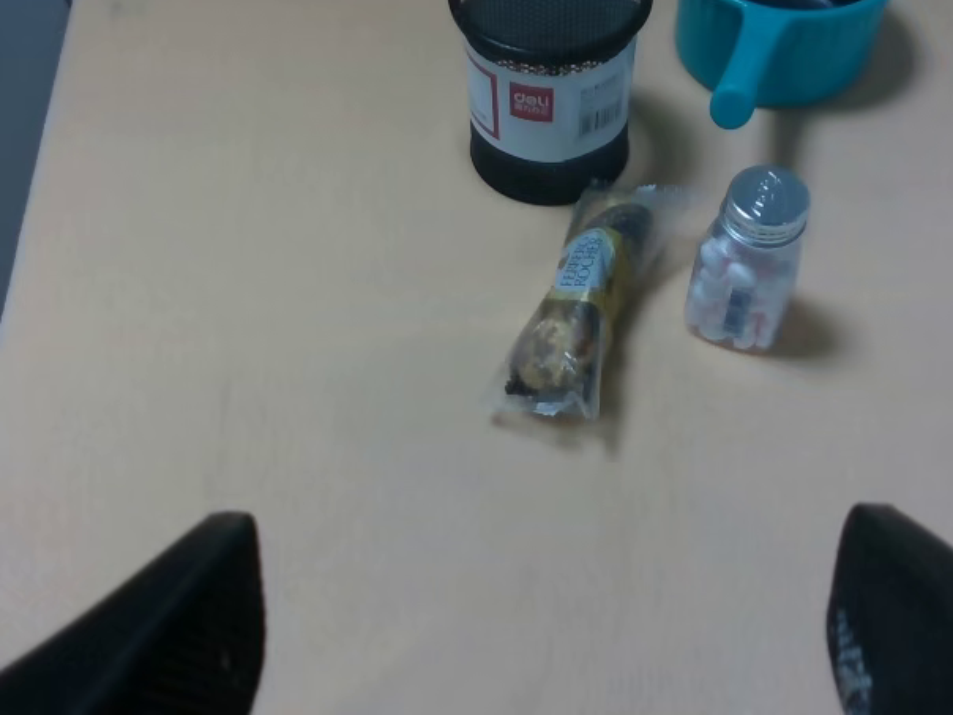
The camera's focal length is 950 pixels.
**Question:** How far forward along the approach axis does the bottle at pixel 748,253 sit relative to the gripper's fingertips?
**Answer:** Approximately 25.5 cm

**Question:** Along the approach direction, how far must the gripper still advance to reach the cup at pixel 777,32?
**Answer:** Approximately 35.0 cm

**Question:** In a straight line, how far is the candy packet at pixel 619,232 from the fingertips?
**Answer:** Approximately 30.9 cm

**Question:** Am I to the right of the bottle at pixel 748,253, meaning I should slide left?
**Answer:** No

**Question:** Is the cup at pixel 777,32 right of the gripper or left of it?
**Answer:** Right

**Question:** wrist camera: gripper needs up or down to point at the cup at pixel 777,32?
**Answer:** Up

